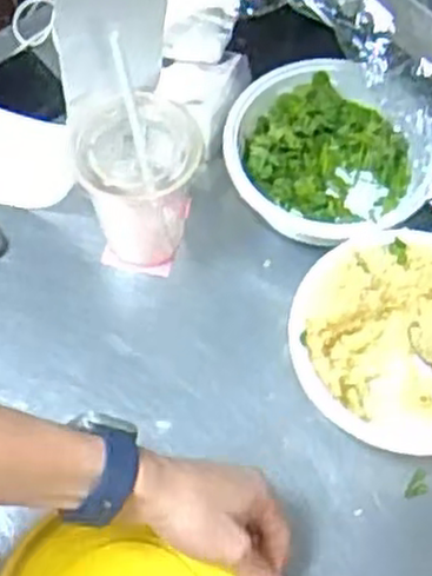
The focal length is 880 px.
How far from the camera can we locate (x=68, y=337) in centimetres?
69.6

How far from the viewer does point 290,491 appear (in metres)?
0.63

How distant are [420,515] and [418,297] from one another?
0.16 metres

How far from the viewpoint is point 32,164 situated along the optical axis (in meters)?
0.76

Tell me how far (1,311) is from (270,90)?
0.960 feet

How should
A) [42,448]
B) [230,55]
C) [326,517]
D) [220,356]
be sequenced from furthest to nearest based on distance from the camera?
[230,55], [220,356], [326,517], [42,448]

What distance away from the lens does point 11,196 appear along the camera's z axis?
0.75 m

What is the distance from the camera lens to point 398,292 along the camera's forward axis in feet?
2.22

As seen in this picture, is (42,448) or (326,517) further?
(326,517)

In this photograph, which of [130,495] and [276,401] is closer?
[130,495]

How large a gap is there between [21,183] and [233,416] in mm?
277

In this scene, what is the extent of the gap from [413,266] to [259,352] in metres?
0.13

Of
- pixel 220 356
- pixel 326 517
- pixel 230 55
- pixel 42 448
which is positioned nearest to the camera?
pixel 42 448

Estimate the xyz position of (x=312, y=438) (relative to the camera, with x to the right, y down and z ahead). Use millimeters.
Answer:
(70, 111, 643)

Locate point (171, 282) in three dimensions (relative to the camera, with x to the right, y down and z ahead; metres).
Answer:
(-0.037, -0.004, 0.724)

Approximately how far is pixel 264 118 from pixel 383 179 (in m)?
0.12

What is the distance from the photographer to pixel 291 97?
2.499 ft

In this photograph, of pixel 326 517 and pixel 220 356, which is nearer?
pixel 326 517

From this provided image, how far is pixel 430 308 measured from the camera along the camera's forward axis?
67.4 cm

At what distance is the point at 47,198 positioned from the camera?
0.75 meters

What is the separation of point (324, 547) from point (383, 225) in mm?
243

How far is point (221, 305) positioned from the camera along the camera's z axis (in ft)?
2.34

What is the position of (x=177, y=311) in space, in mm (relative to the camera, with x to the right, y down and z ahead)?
(-32, 20, 712)
